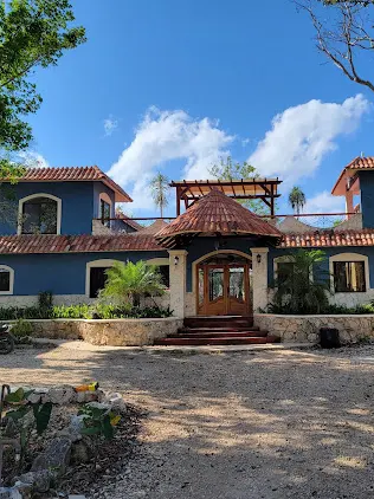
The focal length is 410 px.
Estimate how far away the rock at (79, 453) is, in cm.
392.4
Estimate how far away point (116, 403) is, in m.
5.50
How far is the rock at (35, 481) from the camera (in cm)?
316.9
